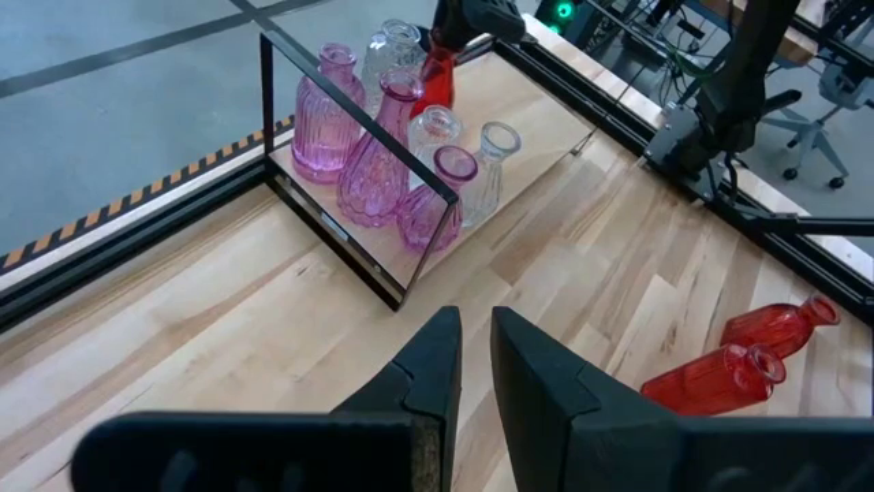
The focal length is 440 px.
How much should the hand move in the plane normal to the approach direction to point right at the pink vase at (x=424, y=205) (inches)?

Shift 1.0 inches left and 1.5 inches down.

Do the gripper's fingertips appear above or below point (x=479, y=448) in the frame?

The gripper's fingertips appear above point (x=479, y=448) in the frame.

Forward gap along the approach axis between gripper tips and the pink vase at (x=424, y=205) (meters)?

0.266 meters ahead.

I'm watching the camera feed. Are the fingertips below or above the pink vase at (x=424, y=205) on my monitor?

The fingertips appear below the pink vase at (x=424, y=205) in the shot.

